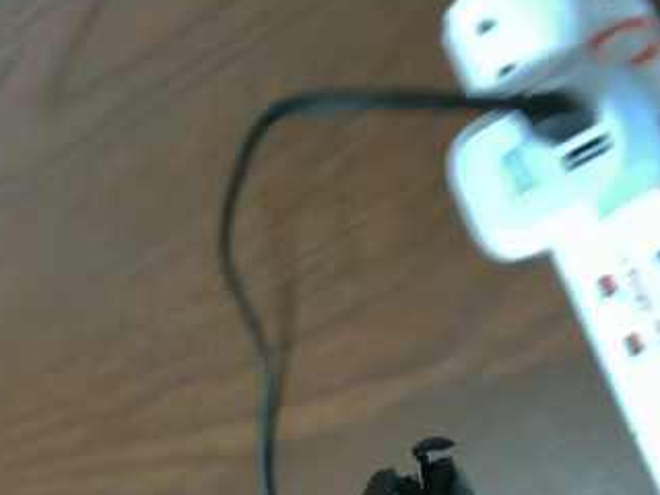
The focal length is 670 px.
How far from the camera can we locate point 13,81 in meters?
0.445

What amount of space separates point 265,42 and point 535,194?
182 mm

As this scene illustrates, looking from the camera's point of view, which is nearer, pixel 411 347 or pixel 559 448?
pixel 559 448

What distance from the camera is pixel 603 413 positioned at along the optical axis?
0.826 feet

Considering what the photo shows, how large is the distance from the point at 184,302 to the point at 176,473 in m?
0.095

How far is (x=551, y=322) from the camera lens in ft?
0.865

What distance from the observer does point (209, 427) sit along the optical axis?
0.360 meters

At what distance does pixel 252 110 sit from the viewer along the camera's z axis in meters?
0.346

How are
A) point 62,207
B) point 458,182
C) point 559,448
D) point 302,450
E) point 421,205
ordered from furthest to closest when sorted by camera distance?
point 62,207, point 302,450, point 421,205, point 559,448, point 458,182

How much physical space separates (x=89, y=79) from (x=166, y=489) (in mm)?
240

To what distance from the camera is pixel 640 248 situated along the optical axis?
220mm

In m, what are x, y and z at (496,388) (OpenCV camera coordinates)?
(0.071, 0.060, 0.276)

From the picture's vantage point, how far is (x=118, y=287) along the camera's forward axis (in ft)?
1.300

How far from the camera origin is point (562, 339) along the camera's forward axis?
10.28 inches

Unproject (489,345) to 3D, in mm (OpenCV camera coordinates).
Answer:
(68, 42, 278)

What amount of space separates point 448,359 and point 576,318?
0.059 m

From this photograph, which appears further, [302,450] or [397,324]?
[302,450]

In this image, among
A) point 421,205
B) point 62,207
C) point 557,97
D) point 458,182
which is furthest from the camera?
point 62,207

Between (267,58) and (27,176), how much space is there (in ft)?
0.625

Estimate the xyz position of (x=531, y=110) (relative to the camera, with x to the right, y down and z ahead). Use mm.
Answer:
(64, -44, 210)

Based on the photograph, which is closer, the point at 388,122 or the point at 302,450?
the point at 388,122

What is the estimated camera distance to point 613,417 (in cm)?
25.0

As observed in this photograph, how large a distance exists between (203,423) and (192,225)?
0.106 metres
